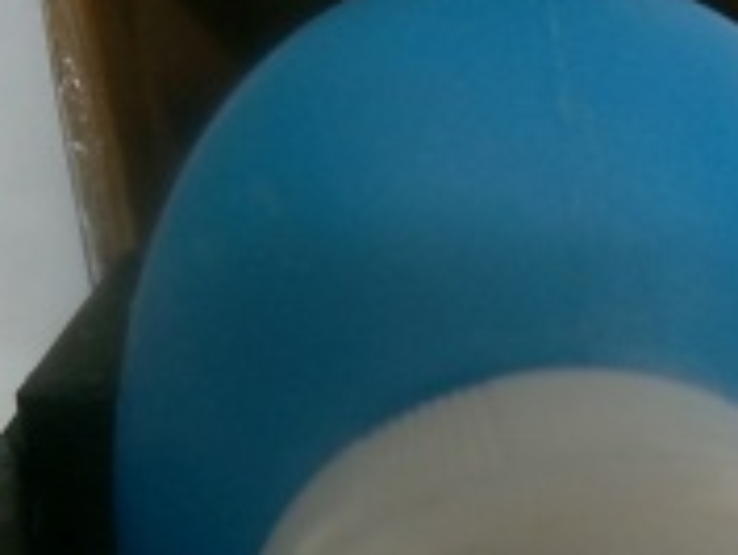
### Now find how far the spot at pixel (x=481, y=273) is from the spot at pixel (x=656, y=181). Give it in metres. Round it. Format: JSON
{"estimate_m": 0.02}

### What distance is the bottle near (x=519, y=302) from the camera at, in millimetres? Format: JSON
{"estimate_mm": 76}

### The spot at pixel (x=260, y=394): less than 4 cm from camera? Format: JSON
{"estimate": false}

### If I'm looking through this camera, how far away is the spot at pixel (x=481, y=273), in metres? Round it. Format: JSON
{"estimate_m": 0.08}

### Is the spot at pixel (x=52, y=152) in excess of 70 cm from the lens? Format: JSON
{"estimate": false}

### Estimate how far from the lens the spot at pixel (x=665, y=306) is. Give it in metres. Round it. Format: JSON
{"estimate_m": 0.08}

